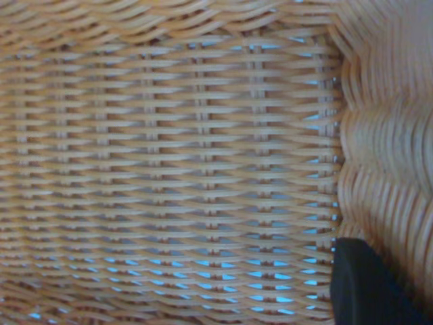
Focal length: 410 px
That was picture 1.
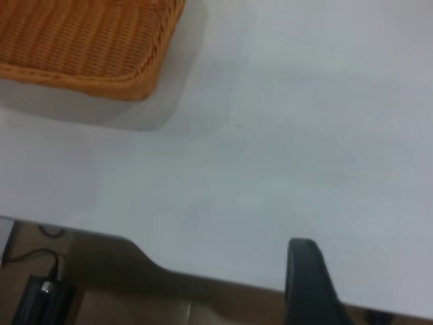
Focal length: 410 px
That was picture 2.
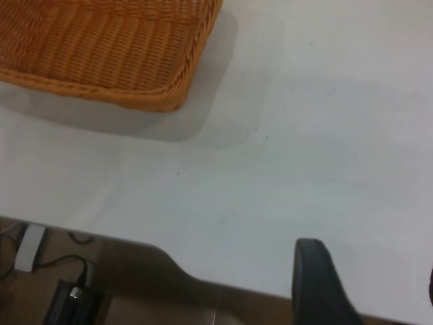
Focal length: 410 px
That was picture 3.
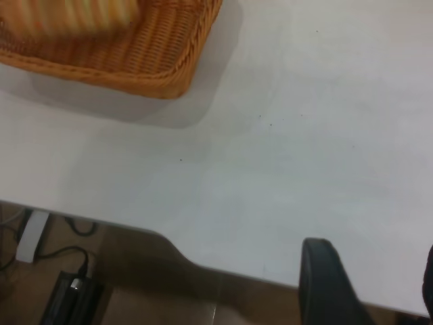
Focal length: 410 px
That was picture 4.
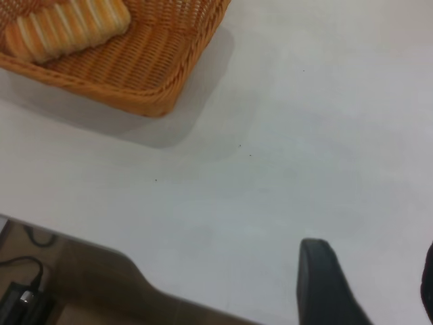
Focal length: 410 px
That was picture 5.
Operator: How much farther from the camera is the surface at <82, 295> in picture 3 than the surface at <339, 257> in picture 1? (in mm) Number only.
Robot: 1082
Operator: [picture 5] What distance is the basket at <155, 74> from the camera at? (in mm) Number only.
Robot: 488
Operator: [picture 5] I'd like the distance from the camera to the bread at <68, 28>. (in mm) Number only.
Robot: 463
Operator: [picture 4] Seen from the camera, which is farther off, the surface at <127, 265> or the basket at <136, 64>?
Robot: surface at <127, 265>
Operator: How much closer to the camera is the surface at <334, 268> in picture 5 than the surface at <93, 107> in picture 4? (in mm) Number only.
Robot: 395
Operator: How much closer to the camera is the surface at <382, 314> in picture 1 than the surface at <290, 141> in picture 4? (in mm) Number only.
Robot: 371
